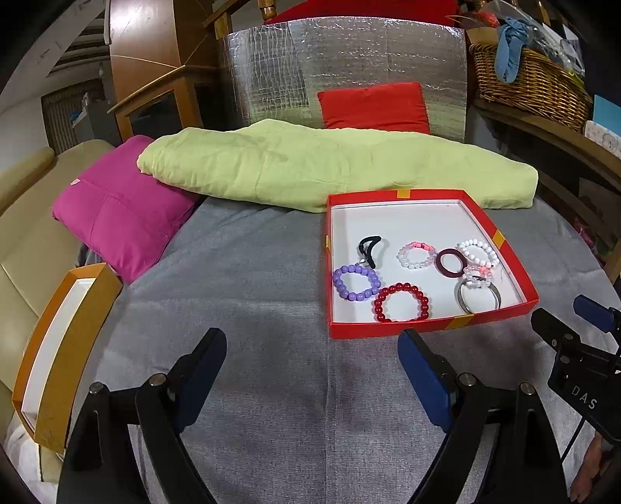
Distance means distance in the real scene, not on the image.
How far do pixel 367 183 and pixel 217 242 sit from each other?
28.6cm

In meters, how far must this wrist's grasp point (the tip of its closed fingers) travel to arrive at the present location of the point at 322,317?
0.135

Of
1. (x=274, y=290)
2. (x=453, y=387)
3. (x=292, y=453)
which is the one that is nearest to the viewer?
(x=453, y=387)

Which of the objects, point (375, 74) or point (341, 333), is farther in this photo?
point (375, 74)

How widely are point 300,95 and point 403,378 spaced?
3.266 feet

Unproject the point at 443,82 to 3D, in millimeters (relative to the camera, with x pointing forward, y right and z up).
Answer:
(617, 530, 729)

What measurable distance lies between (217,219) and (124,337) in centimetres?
28.4

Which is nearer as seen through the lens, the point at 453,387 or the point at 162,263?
the point at 453,387

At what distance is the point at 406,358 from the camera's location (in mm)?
101

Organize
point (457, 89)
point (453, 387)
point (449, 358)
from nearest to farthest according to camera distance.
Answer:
point (453, 387) → point (449, 358) → point (457, 89)

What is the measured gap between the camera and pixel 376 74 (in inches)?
26.48

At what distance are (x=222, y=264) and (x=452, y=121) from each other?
1.014 meters

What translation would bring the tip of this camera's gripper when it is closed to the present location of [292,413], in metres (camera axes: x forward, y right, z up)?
(0.052, -0.016, -0.097)

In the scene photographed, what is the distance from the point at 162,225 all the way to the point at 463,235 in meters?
0.551

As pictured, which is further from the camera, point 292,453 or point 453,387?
point 292,453

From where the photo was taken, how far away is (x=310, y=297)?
11.31 inches

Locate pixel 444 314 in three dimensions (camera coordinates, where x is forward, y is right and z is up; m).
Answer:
(0.231, 0.150, -0.054)

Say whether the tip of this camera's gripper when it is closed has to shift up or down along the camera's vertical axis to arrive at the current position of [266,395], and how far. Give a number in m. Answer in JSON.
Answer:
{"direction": "down", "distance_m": 0.088}

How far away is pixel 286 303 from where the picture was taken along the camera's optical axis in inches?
11.15

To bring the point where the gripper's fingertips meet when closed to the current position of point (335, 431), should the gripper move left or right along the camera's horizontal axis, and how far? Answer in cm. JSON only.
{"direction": "right", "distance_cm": 2.2}

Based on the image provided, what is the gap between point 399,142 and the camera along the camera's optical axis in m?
0.447

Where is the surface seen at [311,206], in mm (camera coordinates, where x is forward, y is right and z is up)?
(420, 2, 108)

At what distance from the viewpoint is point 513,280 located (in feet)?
0.783

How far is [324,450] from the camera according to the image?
0.154 meters

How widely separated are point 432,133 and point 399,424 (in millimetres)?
1027

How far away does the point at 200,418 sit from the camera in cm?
18.0

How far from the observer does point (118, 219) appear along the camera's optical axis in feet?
1.155
